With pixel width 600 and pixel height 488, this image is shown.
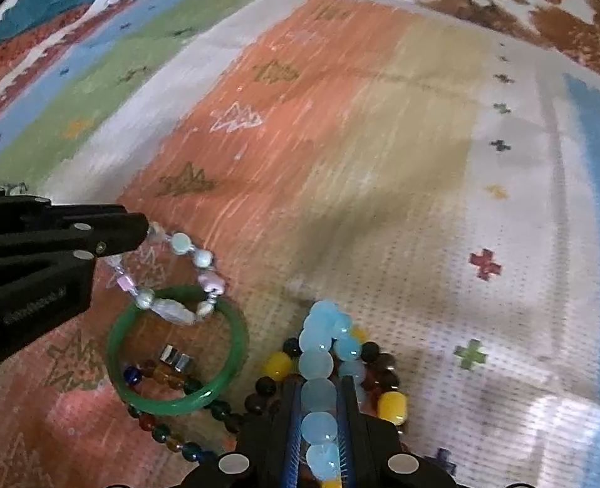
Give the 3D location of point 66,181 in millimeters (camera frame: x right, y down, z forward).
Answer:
(-170, -51, 243)

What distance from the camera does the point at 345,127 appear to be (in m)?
0.261

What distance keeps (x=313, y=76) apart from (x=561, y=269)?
0.235 m

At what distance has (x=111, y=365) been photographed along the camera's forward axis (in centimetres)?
17.1

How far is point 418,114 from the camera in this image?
26.9 centimetres

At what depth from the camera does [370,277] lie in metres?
0.191

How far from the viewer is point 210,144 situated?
0.256 metres

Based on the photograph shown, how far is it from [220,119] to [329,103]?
0.081 m

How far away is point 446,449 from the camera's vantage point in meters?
0.141

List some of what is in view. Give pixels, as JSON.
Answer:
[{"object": "light blue bead bracelet", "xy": [319, 353]}, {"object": "green bangle", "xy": [176, 357]}, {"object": "pale pastel bead bracelet", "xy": [191, 279]}]

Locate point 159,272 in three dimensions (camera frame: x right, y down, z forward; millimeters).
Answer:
(-79, 14, 205)

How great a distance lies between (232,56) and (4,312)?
31.6 cm

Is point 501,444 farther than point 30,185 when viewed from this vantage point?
No

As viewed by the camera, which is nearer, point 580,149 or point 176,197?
point 176,197

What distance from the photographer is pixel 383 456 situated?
0.073m

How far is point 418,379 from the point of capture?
0.528 feet

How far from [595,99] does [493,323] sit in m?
0.345

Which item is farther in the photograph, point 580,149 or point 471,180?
point 580,149
